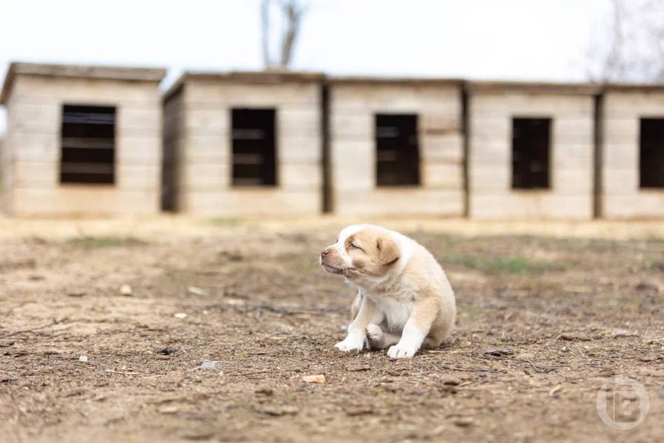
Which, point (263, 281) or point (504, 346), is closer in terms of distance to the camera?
point (504, 346)

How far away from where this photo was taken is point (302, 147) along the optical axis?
12844 millimetres

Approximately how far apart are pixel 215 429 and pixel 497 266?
622 centimetres

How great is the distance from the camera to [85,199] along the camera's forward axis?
39.7 feet

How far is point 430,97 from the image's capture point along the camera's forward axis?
1321 centimetres

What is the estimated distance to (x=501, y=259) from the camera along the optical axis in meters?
9.26

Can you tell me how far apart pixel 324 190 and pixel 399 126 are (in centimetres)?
409

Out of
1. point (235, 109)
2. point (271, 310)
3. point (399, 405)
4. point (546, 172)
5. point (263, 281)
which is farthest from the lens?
point (546, 172)

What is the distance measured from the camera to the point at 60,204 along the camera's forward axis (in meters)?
12.0

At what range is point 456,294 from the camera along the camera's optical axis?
7.58 metres

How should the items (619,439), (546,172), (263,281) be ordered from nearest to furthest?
(619,439) → (263,281) → (546,172)

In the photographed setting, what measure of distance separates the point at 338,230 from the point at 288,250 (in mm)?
1785

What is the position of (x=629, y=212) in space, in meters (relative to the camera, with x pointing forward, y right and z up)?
(13.63, 5.29, 0.15)

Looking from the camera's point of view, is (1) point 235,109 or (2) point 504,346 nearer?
(2) point 504,346

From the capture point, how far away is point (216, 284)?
7641 mm

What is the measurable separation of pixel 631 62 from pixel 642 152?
636 centimetres

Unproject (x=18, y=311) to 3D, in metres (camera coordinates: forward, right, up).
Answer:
(5.91, -2.42, -0.70)

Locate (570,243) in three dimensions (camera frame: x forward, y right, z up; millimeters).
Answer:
(10391, 3234, -305)

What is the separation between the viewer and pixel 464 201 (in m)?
13.3

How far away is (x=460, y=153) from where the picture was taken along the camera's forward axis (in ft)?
43.5

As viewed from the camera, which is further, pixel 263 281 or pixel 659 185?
pixel 659 185

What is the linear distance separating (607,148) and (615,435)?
38.1 ft

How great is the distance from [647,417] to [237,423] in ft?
5.41
